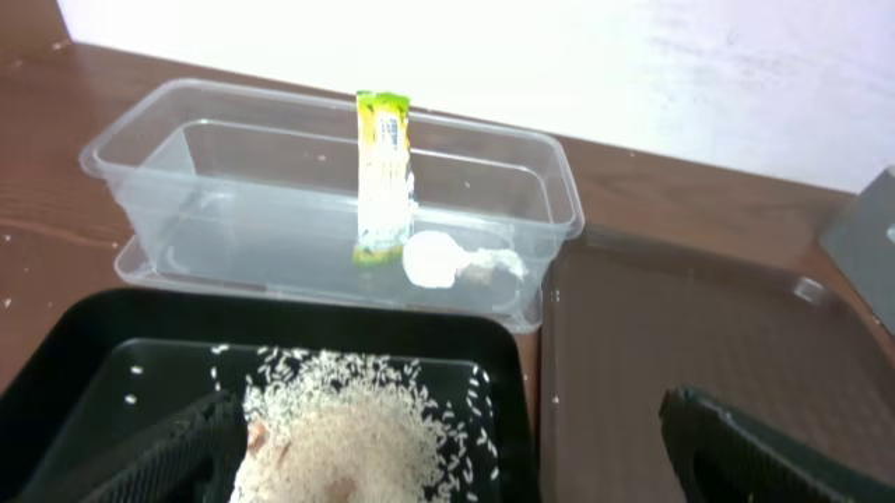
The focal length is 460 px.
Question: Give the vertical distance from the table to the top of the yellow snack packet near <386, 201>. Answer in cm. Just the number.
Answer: 11.7

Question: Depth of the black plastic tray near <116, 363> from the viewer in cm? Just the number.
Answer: 28.6

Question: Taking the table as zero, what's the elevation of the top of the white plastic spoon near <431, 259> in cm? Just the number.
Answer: 8.0

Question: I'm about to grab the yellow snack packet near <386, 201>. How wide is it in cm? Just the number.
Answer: 4.4

